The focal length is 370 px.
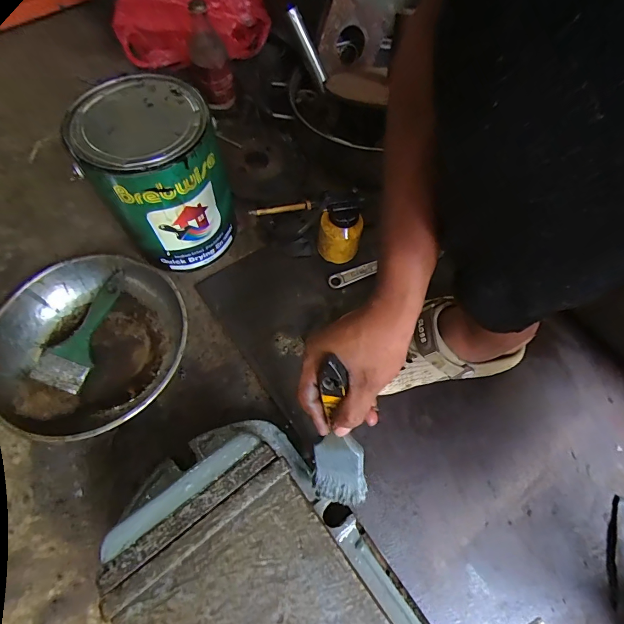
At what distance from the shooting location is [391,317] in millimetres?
291

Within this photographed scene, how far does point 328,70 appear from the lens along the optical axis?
0.674 m

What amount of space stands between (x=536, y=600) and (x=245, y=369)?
1.377 ft

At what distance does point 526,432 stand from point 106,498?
1.727 feet

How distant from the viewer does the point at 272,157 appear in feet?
2.199

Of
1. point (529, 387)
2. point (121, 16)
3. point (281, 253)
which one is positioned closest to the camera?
point (529, 387)

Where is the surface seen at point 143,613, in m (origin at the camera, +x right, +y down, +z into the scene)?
(-0.137, 0.245, 0.301)

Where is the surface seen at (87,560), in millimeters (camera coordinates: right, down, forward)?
(-255, 282, 420)

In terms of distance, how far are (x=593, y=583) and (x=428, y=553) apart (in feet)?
0.587

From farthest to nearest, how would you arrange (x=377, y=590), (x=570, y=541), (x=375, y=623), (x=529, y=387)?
(x=529, y=387)
(x=570, y=541)
(x=377, y=590)
(x=375, y=623)

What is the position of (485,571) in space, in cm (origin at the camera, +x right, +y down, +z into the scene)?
(18.9, 28.4, 40.4)

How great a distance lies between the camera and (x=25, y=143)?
2.507 ft

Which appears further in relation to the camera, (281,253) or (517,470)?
(281,253)

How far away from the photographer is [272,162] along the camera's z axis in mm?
665

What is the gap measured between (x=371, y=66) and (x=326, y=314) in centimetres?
47.6

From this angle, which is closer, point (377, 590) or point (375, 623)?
point (375, 623)

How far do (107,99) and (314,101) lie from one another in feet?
1.059

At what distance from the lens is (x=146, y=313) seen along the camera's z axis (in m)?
0.560

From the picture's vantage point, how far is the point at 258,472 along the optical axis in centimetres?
34.6

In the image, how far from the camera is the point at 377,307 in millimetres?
299

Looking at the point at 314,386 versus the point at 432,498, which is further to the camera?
the point at 432,498

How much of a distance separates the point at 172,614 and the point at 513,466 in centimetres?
39.6

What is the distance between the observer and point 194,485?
344mm
